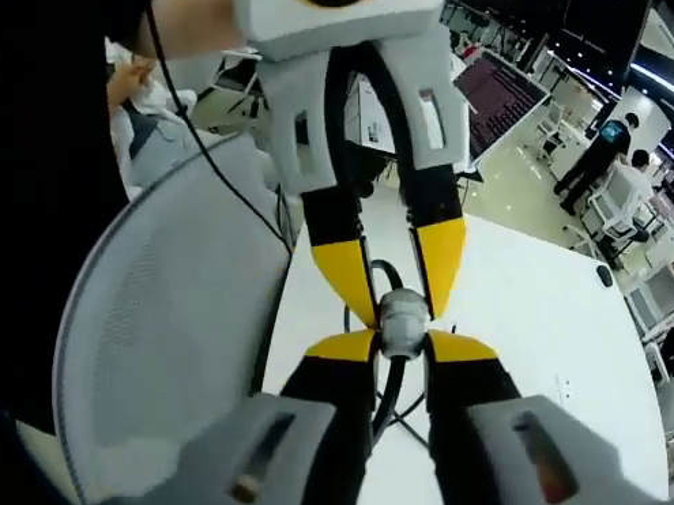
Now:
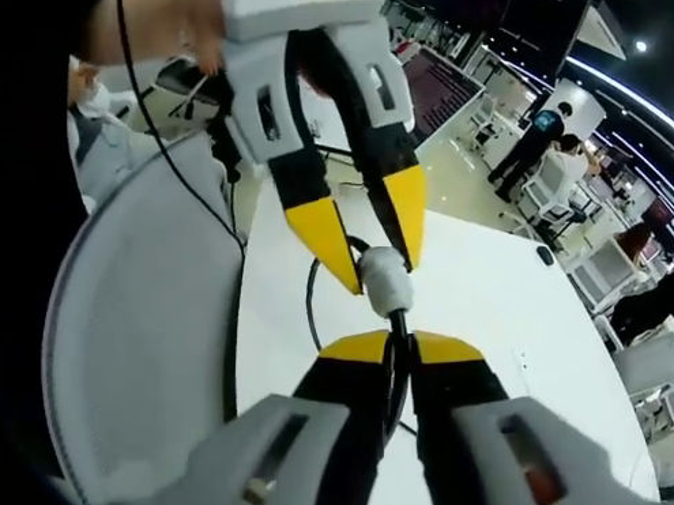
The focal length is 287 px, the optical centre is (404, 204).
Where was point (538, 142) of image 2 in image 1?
[604, 153]
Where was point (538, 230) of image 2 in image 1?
[600, 247]
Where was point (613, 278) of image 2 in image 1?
[665, 304]
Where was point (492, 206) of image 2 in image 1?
[556, 218]
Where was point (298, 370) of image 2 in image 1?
hidden
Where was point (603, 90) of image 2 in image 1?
[668, 99]
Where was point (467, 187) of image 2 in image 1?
[533, 197]
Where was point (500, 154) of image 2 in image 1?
[566, 164]
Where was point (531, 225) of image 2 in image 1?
[594, 240]
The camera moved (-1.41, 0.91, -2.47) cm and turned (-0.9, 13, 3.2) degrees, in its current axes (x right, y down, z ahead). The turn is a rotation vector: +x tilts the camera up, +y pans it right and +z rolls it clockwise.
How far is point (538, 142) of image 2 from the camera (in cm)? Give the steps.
Same point in image 1: (604, 153)
Lens distortion: too large to triangulate
Estimated depth ≈ 325.8 cm
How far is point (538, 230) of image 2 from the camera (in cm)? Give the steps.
Same point in image 1: (600, 247)
Lens distortion: too large to triangulate
Estimated depth ≈ 318.8 cm
